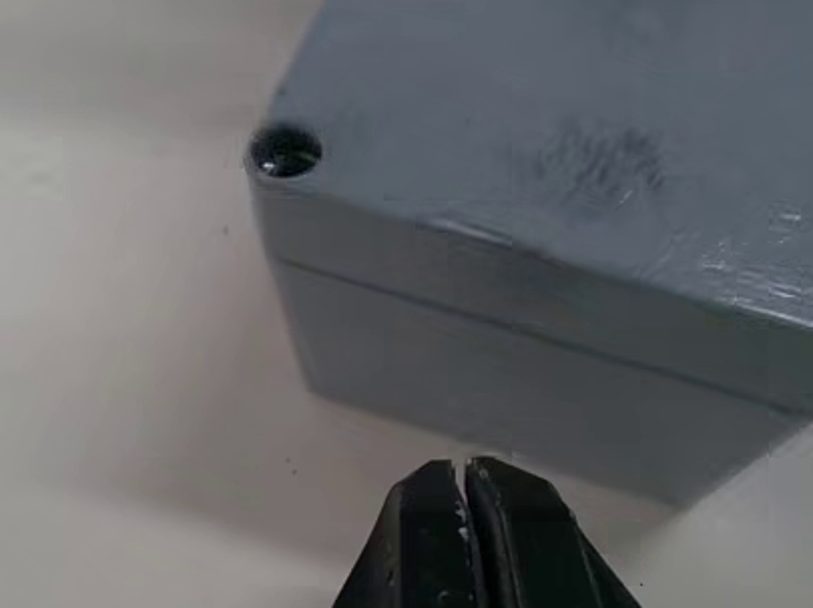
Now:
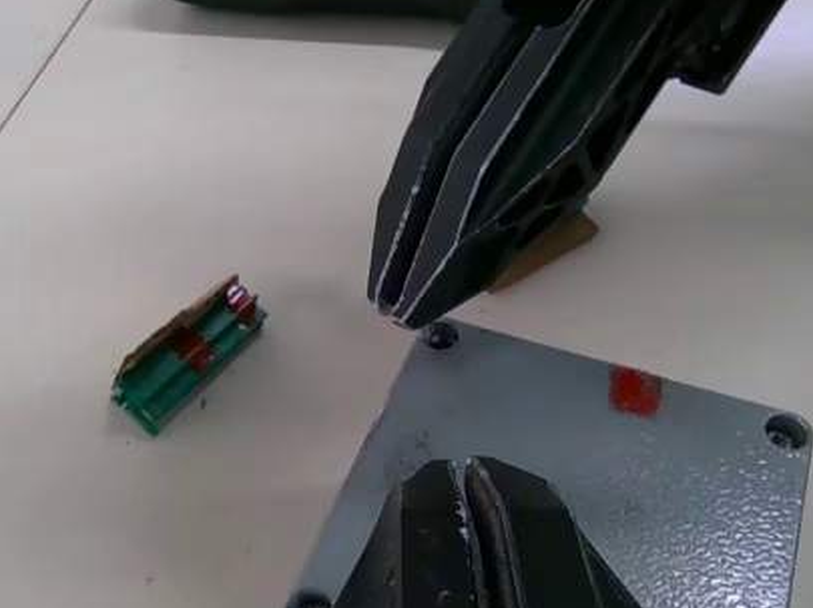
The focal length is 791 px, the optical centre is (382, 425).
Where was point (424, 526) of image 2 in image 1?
on the gripper
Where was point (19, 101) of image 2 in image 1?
out of view
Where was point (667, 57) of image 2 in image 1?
moved
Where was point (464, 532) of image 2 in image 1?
on the gripper
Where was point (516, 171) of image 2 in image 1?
out of view
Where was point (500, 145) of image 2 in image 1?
out of view
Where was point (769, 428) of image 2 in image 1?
moved
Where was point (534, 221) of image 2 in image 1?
moved
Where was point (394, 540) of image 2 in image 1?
on the gripper
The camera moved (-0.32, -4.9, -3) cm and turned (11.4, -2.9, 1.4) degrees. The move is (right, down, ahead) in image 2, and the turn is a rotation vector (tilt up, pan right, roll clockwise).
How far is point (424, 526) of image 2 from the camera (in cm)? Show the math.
Same point in image 1: it moves with the camera, so can't triangulate
Estimated depth ≈ 7.5 cm
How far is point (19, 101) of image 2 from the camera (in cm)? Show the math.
Same point in image 1: out of view, so can't triangulate
Estimated depth ≈ 30.0 cm
